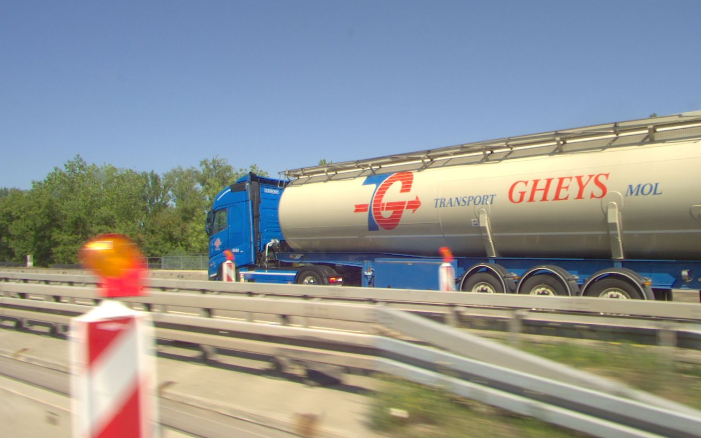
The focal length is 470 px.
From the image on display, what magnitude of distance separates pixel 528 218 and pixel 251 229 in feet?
29.7

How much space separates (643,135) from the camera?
8.36 metres

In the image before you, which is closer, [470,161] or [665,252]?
[665,252]

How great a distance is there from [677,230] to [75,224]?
5949 cm

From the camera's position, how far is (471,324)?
6.35 meters

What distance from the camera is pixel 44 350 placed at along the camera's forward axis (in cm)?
712

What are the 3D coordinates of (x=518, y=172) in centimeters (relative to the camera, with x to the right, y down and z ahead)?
(348, -91, 951)

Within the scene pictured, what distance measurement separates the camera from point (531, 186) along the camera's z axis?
9.22m

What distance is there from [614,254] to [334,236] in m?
7.08

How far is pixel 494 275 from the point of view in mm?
9675

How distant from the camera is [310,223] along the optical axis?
13594mm

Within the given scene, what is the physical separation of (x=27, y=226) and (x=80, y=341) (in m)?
62.1

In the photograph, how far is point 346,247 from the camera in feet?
43.5

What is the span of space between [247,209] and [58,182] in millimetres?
50372

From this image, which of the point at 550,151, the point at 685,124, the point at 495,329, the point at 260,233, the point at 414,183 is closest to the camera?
the point at 495,329

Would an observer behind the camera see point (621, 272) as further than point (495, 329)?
Yes

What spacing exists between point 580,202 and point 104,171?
68.2 meters

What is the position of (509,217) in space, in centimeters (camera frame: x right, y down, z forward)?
(331, -3, 955)

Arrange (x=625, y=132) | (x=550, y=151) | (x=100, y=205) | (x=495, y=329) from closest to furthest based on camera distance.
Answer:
(x=495, y=329)
(x=625, y=132)
(x=550, y=151)
(x=100, y=205)

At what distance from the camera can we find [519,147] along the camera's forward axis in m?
9.96

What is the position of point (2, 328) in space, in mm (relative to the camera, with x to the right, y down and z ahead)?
(-6347, 1942, 9161)

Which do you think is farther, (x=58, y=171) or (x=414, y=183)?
(x=58, y=171)

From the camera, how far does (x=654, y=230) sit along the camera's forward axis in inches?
309
